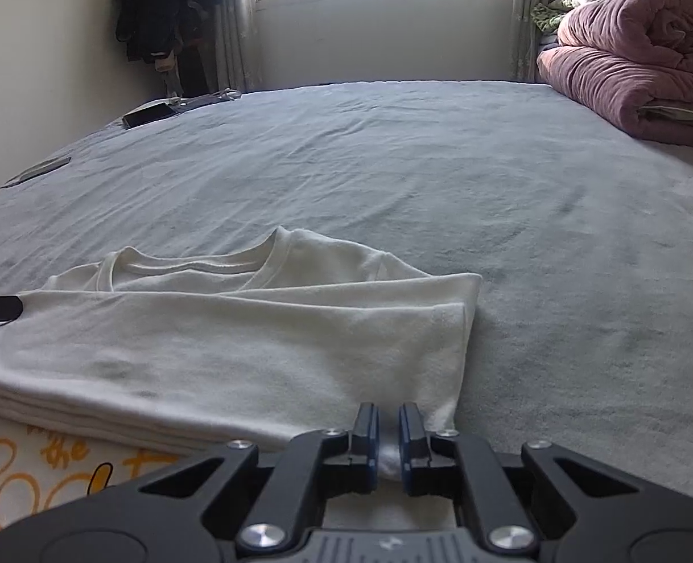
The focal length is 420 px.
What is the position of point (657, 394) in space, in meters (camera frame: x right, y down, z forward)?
(0.142, 0.050, 0.151)

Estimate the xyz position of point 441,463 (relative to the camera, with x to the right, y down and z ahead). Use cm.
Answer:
(2.1, 4.1, 8.8)

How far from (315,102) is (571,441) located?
947 millimetres

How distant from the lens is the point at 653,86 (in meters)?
0.527

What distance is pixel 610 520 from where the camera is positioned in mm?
48

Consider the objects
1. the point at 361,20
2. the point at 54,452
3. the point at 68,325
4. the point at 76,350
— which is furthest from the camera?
the point at 361,20

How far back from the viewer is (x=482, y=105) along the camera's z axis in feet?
2.551

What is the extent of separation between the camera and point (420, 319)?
0.192m

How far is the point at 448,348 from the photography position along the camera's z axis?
7.06 inches

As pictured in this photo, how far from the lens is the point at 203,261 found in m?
0.292

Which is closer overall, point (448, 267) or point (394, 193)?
point (448, 267)

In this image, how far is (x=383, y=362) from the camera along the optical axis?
0.180 m

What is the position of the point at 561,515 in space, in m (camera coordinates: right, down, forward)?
(0.036, 0.040, 0.057)

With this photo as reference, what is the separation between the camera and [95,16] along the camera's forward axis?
1666 millimetres

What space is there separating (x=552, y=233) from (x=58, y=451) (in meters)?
0.343

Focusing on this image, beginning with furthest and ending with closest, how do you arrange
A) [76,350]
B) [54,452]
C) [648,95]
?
[648,95] > [76,350] > [54,452]

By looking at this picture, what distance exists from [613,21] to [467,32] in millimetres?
1616

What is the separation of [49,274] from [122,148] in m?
0.645

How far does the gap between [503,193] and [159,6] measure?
2.264 m

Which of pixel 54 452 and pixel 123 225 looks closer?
pixel 54 452

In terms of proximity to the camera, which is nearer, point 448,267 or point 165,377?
point 165,377

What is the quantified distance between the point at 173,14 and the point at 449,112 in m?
1.908

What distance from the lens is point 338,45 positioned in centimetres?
212.8
